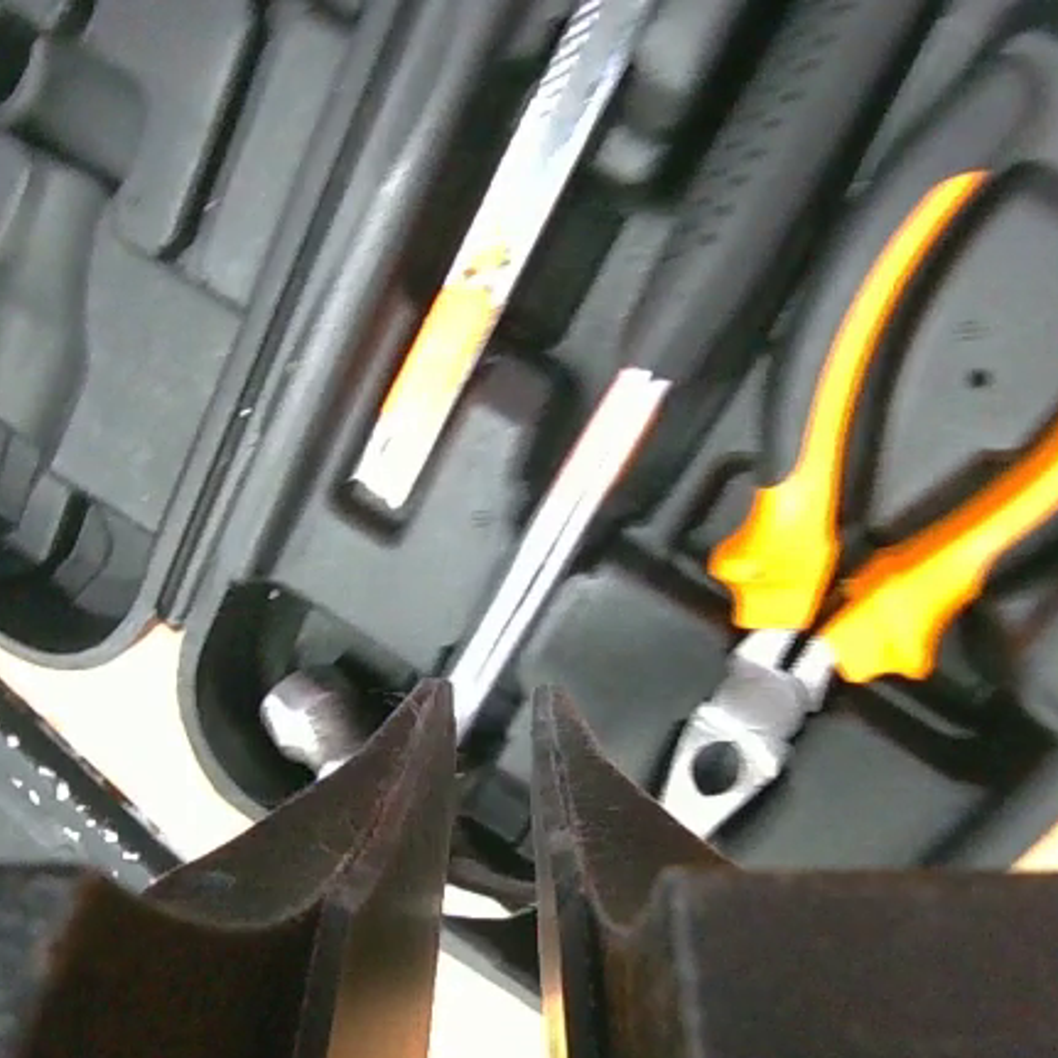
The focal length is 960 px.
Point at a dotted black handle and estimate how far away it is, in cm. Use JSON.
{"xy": [838, 55], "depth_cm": 14.4}
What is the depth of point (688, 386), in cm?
16.3
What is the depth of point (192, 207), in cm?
17.6
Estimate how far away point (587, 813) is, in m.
0.093
